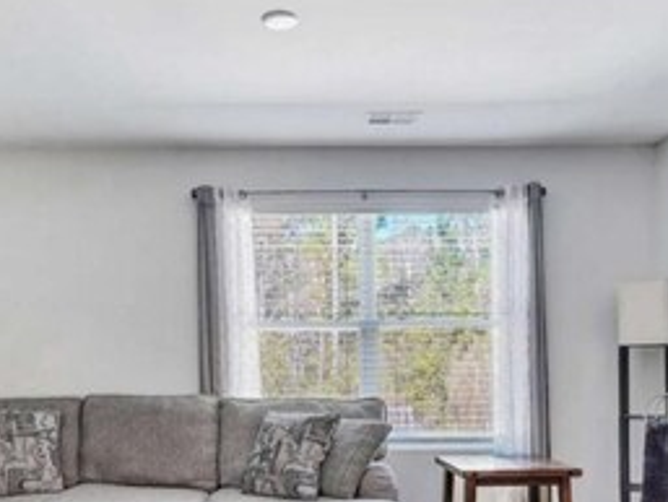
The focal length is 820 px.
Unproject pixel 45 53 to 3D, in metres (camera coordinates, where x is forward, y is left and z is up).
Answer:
(3.26, 1.14, 0.76)

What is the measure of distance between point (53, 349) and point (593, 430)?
3.12 m

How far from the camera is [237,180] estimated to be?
4.70 m

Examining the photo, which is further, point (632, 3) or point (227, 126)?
point (227, 126)

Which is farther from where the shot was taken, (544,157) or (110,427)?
(544,157)

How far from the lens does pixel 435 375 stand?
469 cm

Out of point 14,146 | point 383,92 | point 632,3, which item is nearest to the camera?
point 632,3

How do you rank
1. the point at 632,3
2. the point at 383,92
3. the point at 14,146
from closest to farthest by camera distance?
the point at 632,3 → the point at 383,92 → the point at 14,146

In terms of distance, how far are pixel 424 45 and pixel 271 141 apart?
1498 mm

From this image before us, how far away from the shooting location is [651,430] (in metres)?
3.99

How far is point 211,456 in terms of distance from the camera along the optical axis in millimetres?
4074

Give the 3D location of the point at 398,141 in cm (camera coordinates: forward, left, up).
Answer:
(471, -35, 59)

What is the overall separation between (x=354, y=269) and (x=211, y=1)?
2156mm

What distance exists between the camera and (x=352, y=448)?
3744mm

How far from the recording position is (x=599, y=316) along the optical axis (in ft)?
15.6

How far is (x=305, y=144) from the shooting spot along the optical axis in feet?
15.4

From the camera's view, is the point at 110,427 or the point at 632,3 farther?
the point at 110,427

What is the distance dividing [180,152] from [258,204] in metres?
0.54

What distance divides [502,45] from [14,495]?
9.60 feet

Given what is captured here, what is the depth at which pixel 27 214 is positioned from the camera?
4.61 metres

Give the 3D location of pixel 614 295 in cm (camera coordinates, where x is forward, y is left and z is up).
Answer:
(477, -159, -27)

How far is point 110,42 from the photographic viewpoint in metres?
3.17

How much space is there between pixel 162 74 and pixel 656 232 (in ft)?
9.72
